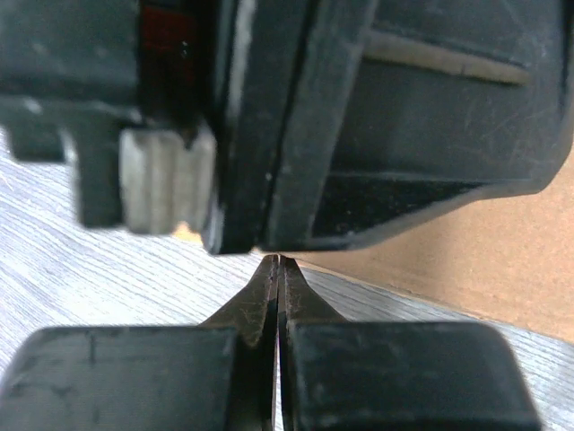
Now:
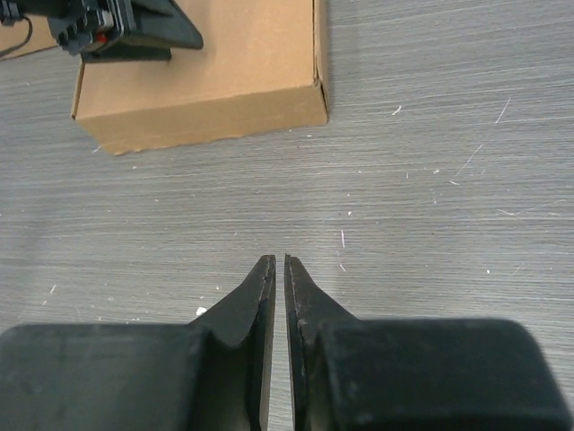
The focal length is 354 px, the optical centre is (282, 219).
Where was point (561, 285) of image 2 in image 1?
out of view
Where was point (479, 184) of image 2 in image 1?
out of view
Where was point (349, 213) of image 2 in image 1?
out of view
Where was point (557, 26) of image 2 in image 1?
out of view
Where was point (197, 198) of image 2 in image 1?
hidden
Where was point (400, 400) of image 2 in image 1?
on the gripper
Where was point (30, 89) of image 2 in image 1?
out of view
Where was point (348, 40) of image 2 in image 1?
out of view
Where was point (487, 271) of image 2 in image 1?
out of view
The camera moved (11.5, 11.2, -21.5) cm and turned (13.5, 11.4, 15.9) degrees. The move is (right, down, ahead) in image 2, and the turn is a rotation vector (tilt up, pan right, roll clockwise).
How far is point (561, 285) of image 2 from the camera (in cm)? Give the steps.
In image 1: out of view, so can't triangulate
Depth by eye ≈ 27.3 cm
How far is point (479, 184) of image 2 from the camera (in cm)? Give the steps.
In image 1: out of view, so can't triangulate
Depth by eye ≈ 30.7 cm
